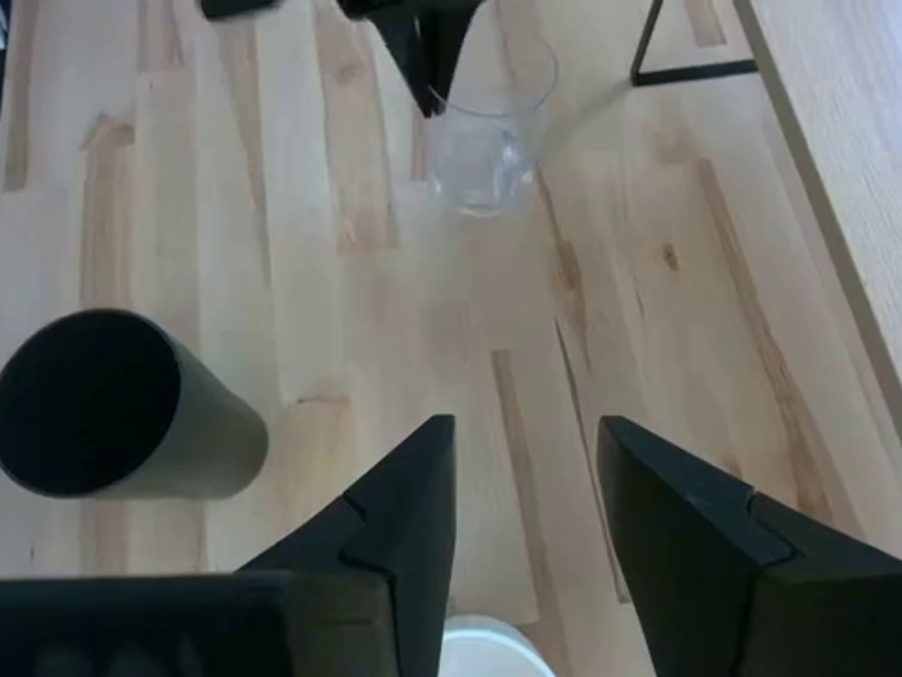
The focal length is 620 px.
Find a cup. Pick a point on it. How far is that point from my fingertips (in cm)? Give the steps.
Where the fingertips would meet: pixel (543, 443), depth ≈ 10.9 cm
Cup: pixel (117, 424), depth ≈ 30.0 cm
Ahead = object depth - fingertip depth = 30.0 - 10.9 = 19.1 cm
Right of the fingertips ≈ -19.1 cm
Down from the fingertips ≈ 2.4 cm
Total distance = √(ahead² + right² + down²) = √(19.1² + (-19.1)² + 2.4²) = 27.1 cm
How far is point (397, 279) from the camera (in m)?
0.400
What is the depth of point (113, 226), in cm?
41.3
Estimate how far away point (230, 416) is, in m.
0.306
